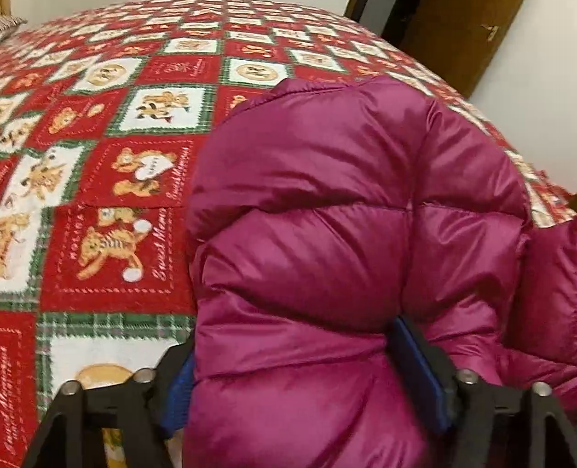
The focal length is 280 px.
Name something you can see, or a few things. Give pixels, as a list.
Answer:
- brown door (472, 10)

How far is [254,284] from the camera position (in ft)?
0.30

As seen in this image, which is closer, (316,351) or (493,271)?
(316,351)

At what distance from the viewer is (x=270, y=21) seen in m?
0.55

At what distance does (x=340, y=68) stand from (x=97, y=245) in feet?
1.39

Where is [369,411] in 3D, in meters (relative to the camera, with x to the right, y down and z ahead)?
(0.027, 0.059, 0.079)

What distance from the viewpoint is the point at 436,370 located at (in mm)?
76

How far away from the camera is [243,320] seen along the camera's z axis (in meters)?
0.09

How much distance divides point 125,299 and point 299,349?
8.7 centimetres

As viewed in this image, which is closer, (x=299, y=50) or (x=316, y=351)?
(x=316, y=351)

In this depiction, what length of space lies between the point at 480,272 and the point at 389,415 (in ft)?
0.27

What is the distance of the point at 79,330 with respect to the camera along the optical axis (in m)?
0.10

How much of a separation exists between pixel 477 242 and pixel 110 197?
0.21 meters

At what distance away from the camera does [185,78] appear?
27.2 centimetres

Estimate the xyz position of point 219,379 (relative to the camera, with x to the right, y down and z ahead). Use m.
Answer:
(-0.023, 0.047, 0.083)

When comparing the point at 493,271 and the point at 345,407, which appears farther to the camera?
the point at 493,271

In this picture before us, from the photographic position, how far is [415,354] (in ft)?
0.28

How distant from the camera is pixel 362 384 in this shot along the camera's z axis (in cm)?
8.9
